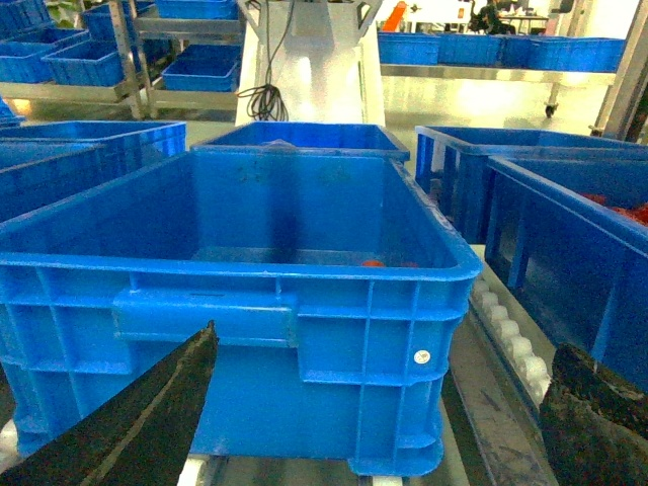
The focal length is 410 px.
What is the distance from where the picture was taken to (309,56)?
1.239 metres

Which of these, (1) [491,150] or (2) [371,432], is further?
(1) [491,150]

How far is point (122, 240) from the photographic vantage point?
422 mm

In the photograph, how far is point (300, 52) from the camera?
123.3 centimetres

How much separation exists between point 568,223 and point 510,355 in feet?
0.537

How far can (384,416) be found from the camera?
274 millimetres

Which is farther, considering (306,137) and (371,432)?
(306,137)

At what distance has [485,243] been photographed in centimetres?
66.6

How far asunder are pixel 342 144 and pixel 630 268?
83.1 cm

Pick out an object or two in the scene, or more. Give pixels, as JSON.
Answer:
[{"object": "orange cap", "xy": [374, 263]}]

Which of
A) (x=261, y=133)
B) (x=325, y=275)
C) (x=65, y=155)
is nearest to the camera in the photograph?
(x=325, y=275)

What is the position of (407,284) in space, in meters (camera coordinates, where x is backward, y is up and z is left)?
(-0.231, -0.018, -0.043)

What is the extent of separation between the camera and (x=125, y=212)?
1.405 ft

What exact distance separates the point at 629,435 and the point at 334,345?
0.610ft

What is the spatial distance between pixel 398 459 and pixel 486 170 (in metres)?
0.513

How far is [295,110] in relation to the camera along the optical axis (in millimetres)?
1278

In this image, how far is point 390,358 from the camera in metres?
0.254

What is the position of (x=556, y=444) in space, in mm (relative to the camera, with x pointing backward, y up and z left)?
(-92, -44, -51)
